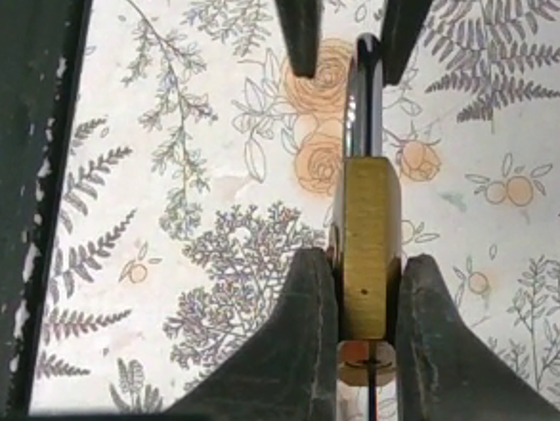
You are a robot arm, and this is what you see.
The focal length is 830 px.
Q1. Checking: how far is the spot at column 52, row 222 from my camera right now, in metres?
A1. 0.37 meters

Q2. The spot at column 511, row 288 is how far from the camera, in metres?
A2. 0.32 meters

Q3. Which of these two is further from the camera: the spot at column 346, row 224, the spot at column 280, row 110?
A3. the spot at column 280, row 110

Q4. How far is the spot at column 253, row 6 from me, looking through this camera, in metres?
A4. 0.38 meters

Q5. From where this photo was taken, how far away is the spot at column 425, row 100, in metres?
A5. 0.36 meters

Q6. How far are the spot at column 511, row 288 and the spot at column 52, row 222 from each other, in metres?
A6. 0.20 meters

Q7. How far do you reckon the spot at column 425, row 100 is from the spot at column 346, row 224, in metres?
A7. 0.23 meters

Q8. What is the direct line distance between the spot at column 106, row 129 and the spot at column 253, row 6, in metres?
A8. 0.09 meters

